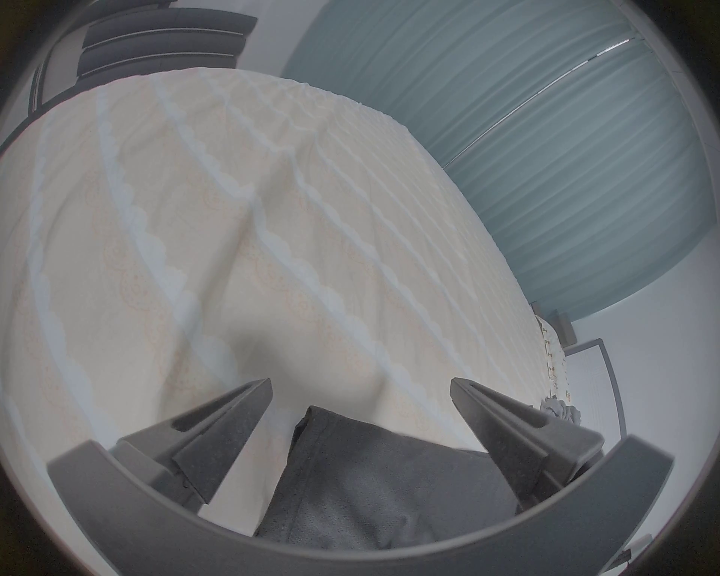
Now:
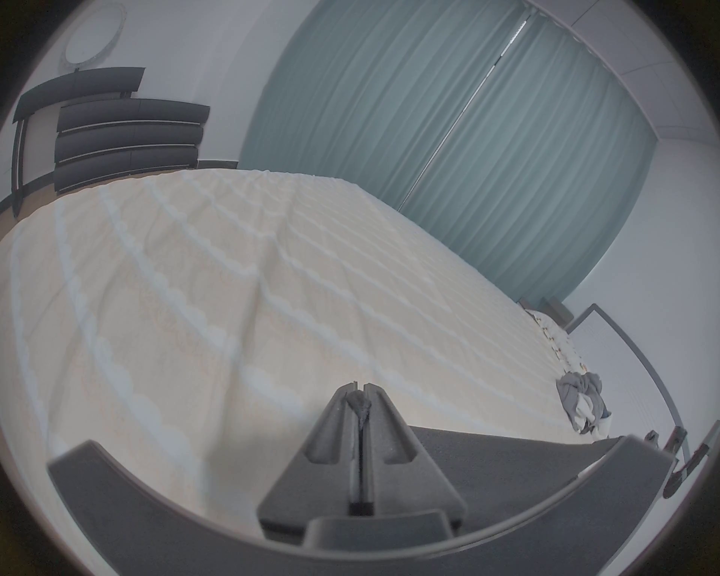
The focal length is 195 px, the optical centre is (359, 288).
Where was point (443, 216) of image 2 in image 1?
[488, 191]
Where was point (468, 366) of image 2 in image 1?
[476, 371]
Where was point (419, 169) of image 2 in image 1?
[478, 132]
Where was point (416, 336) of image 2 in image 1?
[436, 324]
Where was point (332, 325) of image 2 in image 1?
[340, 291]
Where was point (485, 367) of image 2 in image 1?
[491, 374]
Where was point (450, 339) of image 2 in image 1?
[468, 335]
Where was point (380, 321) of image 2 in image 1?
[402, 296]
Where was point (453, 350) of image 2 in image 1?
[467, 348]
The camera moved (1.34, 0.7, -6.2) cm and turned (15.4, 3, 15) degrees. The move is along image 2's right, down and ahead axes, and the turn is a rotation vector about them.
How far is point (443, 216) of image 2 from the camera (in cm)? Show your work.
Match in image 1: (488, 191)
Lens distortion: too large to triangulate
Depth by eye ≈ 128.1 cm
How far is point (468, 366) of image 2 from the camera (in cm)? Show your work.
Match in image 1: (476, 371)
Lens distortion: too large to triangulate
Depth by eye ≈ 28.0 cm
